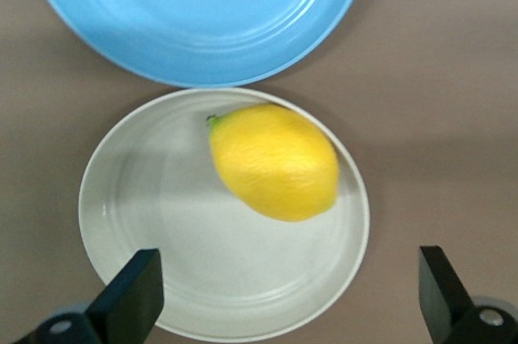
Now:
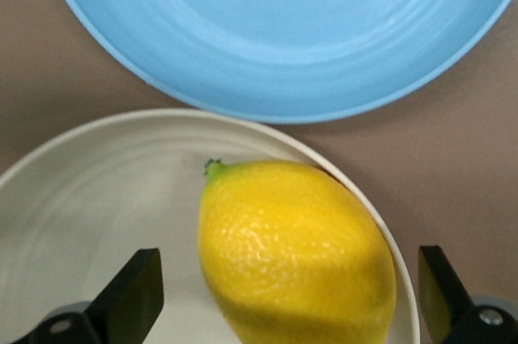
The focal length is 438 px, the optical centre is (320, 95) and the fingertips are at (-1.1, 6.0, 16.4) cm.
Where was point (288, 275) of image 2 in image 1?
[266, 170]
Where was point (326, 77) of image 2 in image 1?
[265, 46]
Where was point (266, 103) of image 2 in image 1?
[234, 73]
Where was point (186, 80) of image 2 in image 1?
[178, 71]
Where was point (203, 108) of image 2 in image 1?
[194, 87]
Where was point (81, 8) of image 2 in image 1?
[95, 42]
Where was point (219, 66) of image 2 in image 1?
[196, 56]
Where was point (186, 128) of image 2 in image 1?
[188, 100]
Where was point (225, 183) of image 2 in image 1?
[219, 129]
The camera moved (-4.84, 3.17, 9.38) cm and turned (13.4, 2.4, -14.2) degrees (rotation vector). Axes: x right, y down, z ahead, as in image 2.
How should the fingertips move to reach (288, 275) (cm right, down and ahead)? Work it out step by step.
Same point in image 1: (266, 170)
Lens distortion: small
Without the rotation = (266, 170) rotated by (-13.4, -2.4, 14.2) degrees = (212, 262)
Disparity in x = 212 − 288 = -76 px
Pixels from centre = 212 − 320 = -108 px
Depth = (focal length × move right − pixels from centre × move ahead) / disparity = (438 × (-4.84) − (-108) × 9.38) / (-76) = (-2119.92 − (-1013.04)) / (-76) = -1106.88 / (-76) = 14.6 cm
Right of the camera = (x − centre x) × depth / focal length = (288 − 320) × 14.6 / 438 = -1.1 cm
Down from the camera = (y − centre y) × depth / focal length = (275 − 95) × 14.6 / 438 = 6.0 cm
Offset = (right, down, depth) − fingertips = (-1.1, 6.0, 14.6) − (-1.1, 6.0, 16.4) = (0.0, 0.0, -1.8) cm
Between the fingers? yes
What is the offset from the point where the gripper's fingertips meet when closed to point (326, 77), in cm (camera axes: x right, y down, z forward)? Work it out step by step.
Same point in image 1: (265, 46)
Lens distortion: small
Without the rotation = (265, 46) rotated by (-13.4, -2.4, 14.2) degrees = (248, 133)
Disparity in x = 248 − 326 = -78 px
Pixels from centre = 248 − 320 = -72 px
Depth = (focal length × move right − pixels from centre × move ahead) / disparity = (438 × (-4.84) − (-72) × 9.38) / (-78) = (-2119.92 − (-675.36)) / (-78) = -1444.56 / (-78) = 18.5 cm
Right of the camera = (x − centre x) × depth / focal length = (326 − 320) × 18.5 / 438 = 0.3 cm
Down from the camera = (y − centre y) × depth / focal length = (77 − 95) × 18.5 / 438 = -0.8 cm
Offset = (right, down, depth) − fingertips = (0.3, -0.8, 18.5) − (-1.1, 6.0, 16.4) = (1.4, -6.8, 2.1) cm
Between the fingers? no
